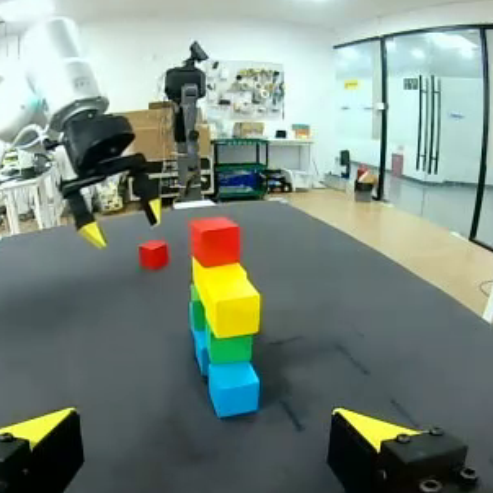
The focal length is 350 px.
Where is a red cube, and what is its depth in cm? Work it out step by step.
Location: (213, 235)
Edge pixels: (214, 217), (217, 265)
Span in the image = √((217 − 214)² + (265 − 217)²) = 48 px
Actual span ≈ 3.6 cm
Distance = focal length × actual span ÷ span in the image = 350 × 3.6 ÷ 48 = 26.2 cm
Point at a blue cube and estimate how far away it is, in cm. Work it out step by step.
Location: (234, 382)
Edge pixels: (209, 390), (258, 390)
Span in the image = 258 − 209 = 49 px
Actual span ≈ 3.4 cm
Distance = focal length × actual span ÷ span in the image = 350 × 3.4 ÷ 49 = 24.3 cm
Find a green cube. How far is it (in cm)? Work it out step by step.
Location: (224, 350)
Edge pixels: (209, 346), (252, 346)
Span in the image = 252 − 209 = 43 px
Actual span ≈ 3.1 cm
Distance = focal length × actual span ÷ span in the image = 350 × 3.1 ÷ 43 = 25.2 cm
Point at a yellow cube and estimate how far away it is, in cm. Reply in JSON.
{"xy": [230, 301], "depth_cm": 21.9}
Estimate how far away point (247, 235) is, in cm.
59.2
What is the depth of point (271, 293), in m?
0.409
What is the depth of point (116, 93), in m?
3.599
